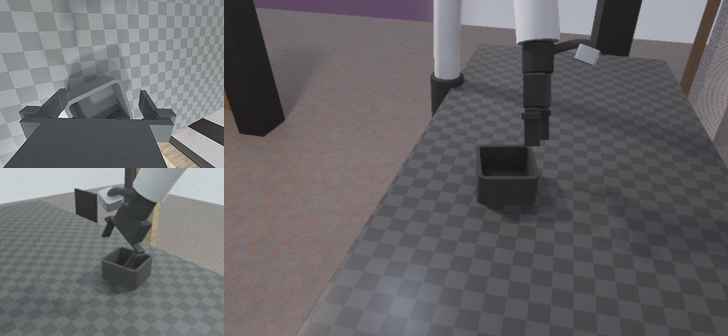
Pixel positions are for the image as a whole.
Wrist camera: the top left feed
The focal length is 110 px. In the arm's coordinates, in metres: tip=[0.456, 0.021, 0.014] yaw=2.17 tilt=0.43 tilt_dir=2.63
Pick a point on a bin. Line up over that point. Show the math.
Bin: at (99, 101)
Where the gripper would land: (95, 89)
Offset right in the picture ≈ 0.022 m
Offset up in the picture ≈ -0.042 m
Picture right, in the arm's axes = (cos(yaw), sin(yaw)) = (cos(2.17), sin(2.17)) = (-0.564, 0.826)
Picture up, in the arm's axes = (-sin(yaw), cos(yaw)) = (-0.826, -0.564)
Move = offset right · picture right + offset up · picture up = 0.022 · (-0.564, 0.826) + (-0.042) · (-0.826, -0.564) = (0.022, 0.042) m
Target = tip + move = (0.456, 0.021) + (0.022, 0.042) = (0.478, 0.063) m
Distance to move = √(0.022² + 0.042²) = 0.047 m
Lined up before moving (within 0.02 m)? 0.047 ≥ 0.02, so no
